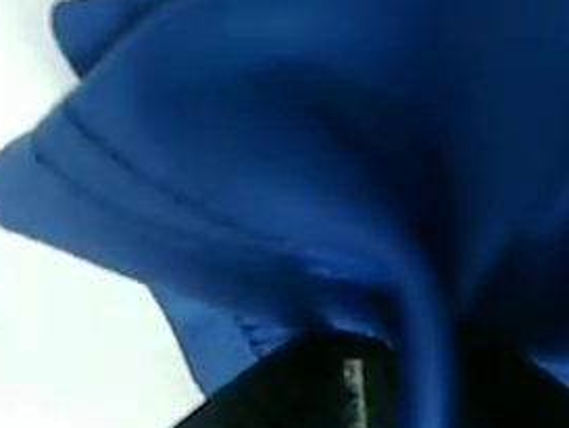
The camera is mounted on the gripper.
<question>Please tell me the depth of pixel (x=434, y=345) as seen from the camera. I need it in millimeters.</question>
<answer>122</answer>
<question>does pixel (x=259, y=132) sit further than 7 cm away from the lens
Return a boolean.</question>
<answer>true</answer>
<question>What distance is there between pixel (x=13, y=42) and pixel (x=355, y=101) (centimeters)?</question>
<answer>4</answer>
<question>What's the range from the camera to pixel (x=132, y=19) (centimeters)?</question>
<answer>12</answer>
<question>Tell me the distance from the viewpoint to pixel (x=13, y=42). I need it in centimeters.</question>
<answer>13</answer>
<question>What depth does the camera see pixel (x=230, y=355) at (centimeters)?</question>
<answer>14</answer>
